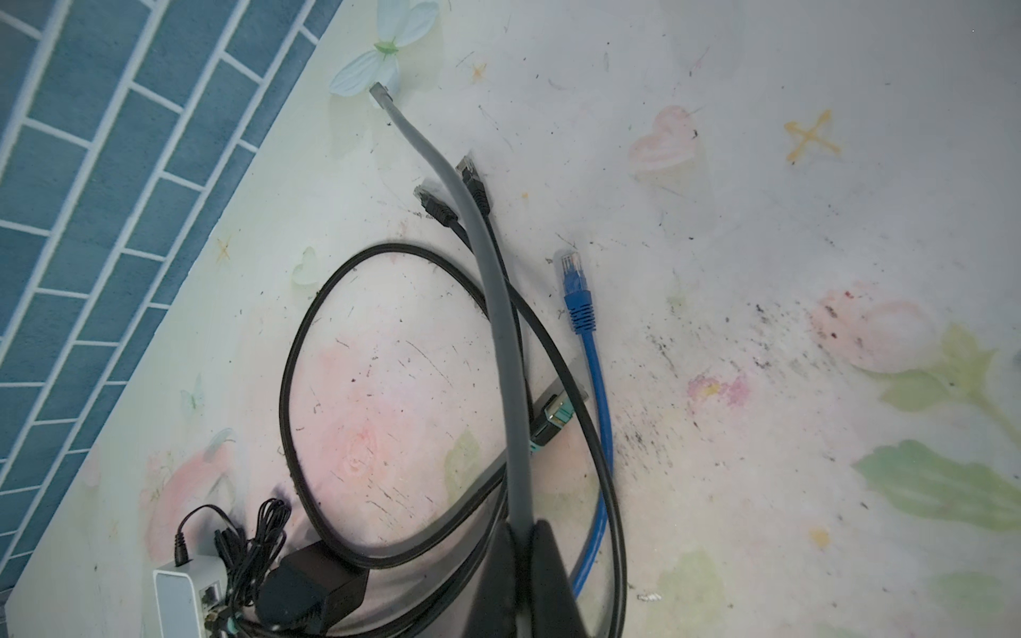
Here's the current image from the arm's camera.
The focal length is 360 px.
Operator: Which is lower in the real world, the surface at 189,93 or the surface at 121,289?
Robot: the surface at 121,289
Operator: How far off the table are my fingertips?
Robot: 4.6in
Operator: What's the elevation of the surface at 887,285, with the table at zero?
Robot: 0.0in
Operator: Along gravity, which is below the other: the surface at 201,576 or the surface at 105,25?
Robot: the surface at 201,576
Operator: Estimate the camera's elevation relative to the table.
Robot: 8.2in
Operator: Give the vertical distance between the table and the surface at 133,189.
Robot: 2.2in
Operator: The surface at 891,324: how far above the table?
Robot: 0.0in
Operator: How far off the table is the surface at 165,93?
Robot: 2.6in
